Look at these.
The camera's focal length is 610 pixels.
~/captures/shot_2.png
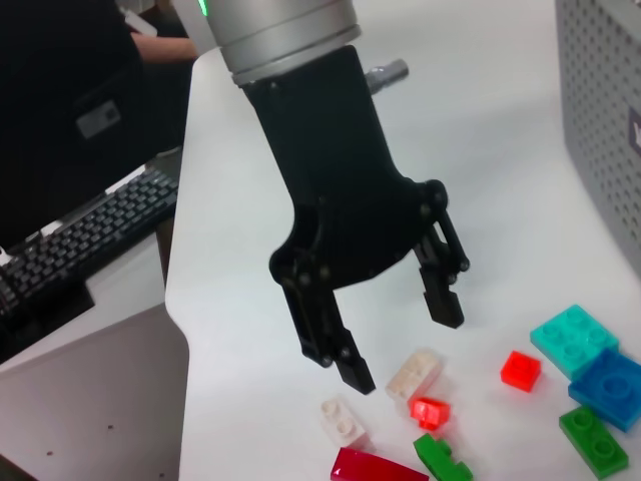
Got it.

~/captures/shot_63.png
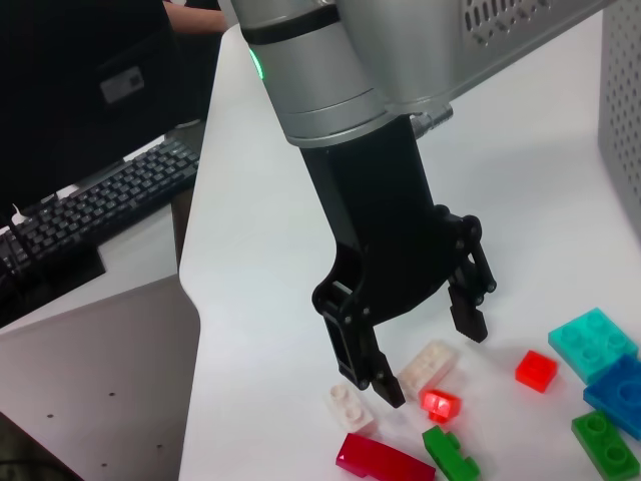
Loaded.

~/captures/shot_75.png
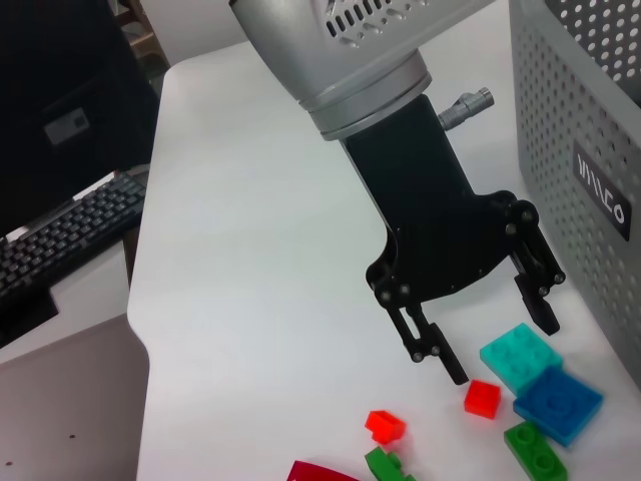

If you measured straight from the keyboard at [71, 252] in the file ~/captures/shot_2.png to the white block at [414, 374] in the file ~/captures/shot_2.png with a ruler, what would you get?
66.6 centimetres

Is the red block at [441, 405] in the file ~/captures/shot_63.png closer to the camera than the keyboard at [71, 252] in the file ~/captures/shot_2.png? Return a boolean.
True

